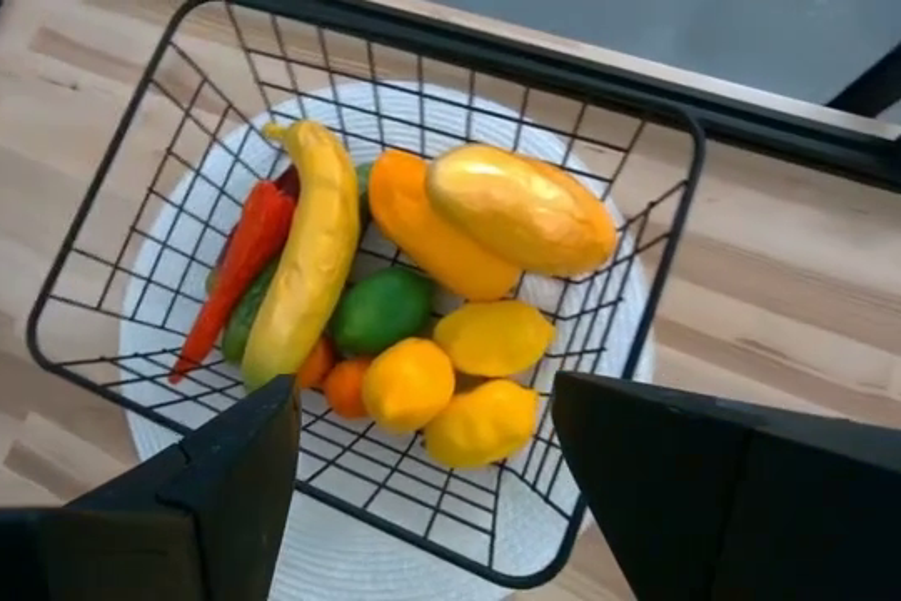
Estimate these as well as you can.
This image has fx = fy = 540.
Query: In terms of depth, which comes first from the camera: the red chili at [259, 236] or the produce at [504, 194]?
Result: the produce
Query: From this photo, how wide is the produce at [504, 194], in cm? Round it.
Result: approx. 5 cm
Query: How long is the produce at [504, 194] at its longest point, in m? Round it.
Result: approx. 0.11 m
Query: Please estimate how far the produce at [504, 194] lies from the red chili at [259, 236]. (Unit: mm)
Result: approx. 153 mm
